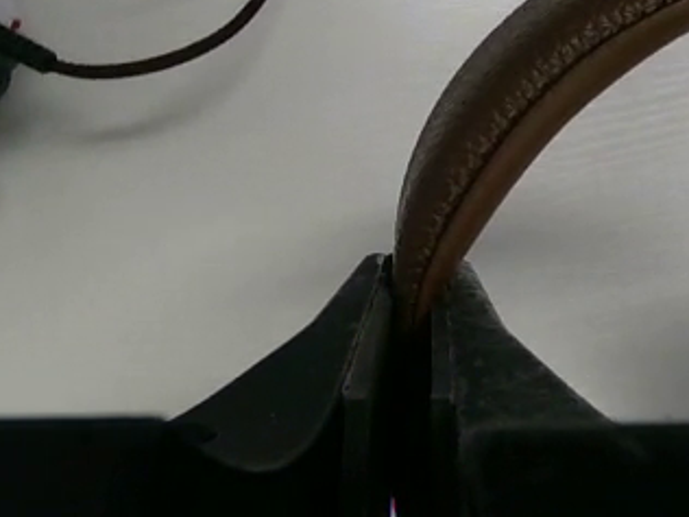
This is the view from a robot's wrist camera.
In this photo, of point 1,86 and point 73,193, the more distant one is point 73,193.
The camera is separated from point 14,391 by 13.3 inches.
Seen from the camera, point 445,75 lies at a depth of 12.4 inches.
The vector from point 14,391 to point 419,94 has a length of 7.3 inches.
